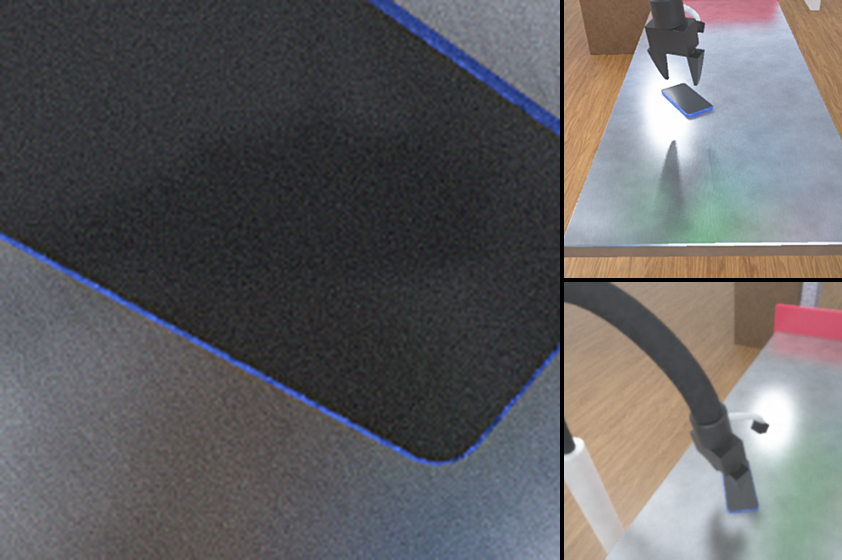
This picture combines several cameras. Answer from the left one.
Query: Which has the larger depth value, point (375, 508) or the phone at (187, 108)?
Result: point (375, 508)
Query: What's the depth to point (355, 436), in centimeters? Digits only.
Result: 18.5
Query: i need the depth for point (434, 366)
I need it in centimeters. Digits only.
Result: 16.8
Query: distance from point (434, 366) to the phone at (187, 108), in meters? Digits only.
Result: 0.068
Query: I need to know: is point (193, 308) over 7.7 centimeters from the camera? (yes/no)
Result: yes
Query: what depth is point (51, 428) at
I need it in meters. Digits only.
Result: 0.186
